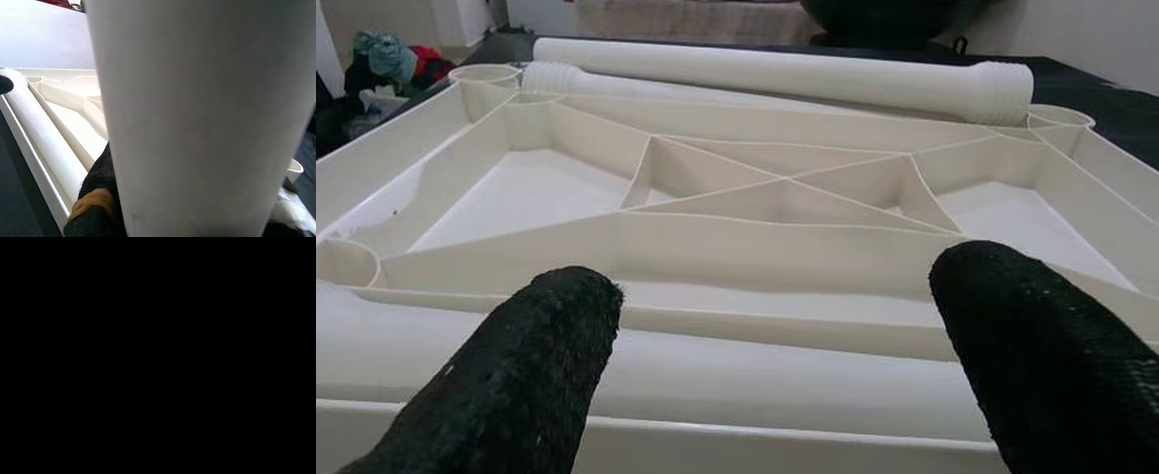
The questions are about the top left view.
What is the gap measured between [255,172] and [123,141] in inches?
1.64

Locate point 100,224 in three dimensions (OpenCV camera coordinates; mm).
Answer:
(-18, 33, 61)

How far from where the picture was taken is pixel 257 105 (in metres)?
0.05

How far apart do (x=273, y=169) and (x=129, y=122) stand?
4.7 centimetres

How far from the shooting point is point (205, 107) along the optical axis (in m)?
0.05

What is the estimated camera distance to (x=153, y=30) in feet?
0.16

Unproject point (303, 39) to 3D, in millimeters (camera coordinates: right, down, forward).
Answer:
(35, -19, 49)

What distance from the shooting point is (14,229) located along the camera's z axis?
0.595 feet

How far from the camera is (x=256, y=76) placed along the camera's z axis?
0.163 ft

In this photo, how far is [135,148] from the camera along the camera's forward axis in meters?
0.06

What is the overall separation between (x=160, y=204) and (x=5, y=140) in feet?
0.97

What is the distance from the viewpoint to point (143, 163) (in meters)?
0.06

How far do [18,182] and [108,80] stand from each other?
0.24 m

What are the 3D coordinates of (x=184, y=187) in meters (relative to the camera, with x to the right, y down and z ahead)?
(0.008, 0.022, 0.062)

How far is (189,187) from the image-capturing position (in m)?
0.06

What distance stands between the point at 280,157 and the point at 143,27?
0.06m

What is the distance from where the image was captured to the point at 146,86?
0.05 meters

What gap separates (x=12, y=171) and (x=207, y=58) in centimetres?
27.6
